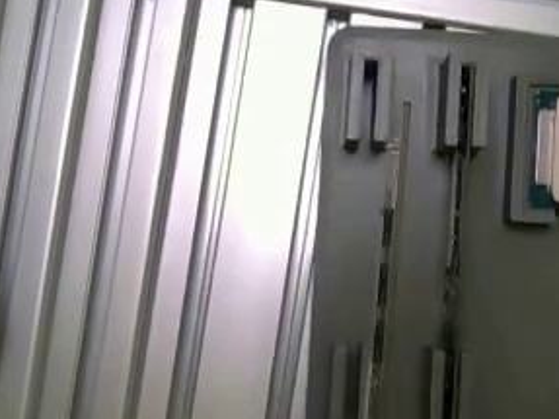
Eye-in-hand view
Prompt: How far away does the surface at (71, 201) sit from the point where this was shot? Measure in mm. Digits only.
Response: 312

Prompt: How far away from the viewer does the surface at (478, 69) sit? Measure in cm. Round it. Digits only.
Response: 28

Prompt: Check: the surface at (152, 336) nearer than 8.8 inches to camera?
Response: no

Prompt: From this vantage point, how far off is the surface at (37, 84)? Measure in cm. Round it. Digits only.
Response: 32

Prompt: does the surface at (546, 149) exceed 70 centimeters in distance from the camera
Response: no

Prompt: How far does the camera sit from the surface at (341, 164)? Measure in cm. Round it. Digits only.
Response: 30

